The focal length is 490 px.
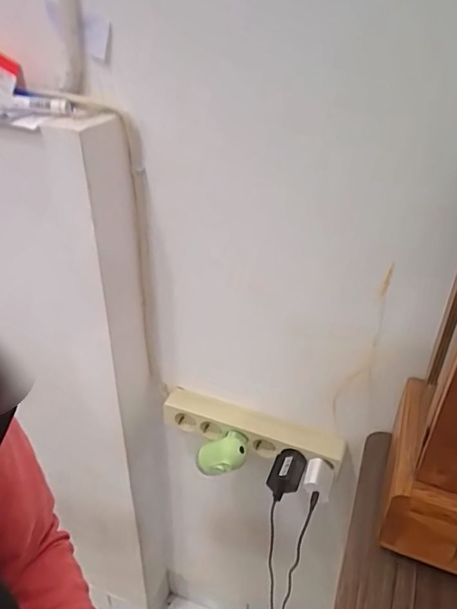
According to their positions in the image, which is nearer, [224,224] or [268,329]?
[224,224]

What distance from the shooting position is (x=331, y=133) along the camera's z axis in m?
0.296

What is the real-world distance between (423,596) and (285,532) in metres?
0.431

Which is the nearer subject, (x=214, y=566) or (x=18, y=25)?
(x=18, y=25)

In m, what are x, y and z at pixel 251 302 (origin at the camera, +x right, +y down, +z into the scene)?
(0.032, -0.003, 0.680)

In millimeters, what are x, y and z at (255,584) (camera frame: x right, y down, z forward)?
(57, 596, 1035)

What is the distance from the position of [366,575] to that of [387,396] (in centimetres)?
23.7

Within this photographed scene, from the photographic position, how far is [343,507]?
0.853 m

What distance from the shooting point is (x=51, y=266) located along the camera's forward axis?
643 mm

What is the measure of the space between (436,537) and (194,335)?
1.455 ft

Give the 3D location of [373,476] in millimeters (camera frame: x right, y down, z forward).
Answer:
(186, 221, 625)

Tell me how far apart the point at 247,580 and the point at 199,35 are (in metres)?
1.034

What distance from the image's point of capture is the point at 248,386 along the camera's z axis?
31.51 inches

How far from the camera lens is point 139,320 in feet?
2.476

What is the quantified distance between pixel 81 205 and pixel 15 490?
0.396 metres

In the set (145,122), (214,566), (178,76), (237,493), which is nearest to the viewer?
(178,76)

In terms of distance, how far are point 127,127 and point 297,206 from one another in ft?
0.833

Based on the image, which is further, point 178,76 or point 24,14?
point 24,14

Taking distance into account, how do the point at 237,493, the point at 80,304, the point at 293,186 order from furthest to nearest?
1. the point at 237,493
2. the point at 80,304
3. the point at 293,186

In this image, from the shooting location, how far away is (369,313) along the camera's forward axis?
0.608 m

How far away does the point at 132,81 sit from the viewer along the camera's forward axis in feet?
1.826

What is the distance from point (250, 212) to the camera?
0.521m

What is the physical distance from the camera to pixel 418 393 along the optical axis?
0.582 meters
